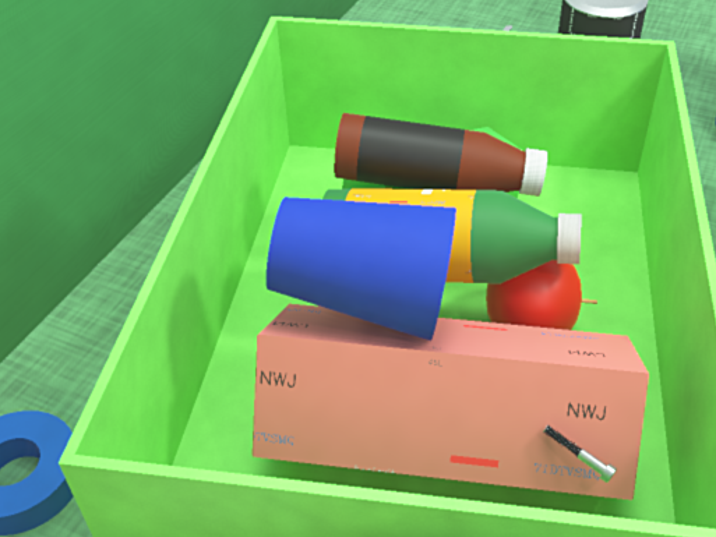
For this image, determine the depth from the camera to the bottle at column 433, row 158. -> 55.8 cm
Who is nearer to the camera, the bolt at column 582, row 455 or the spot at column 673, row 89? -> the bolt at column 582, row 455
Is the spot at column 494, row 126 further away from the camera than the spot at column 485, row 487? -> yes
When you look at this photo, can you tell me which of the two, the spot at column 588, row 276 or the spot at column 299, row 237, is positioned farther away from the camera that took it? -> the spot at column 588, row 276
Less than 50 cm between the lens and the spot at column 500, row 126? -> no
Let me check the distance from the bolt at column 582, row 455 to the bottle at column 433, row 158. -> 21.1 cm
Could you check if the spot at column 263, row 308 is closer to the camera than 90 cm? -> yes
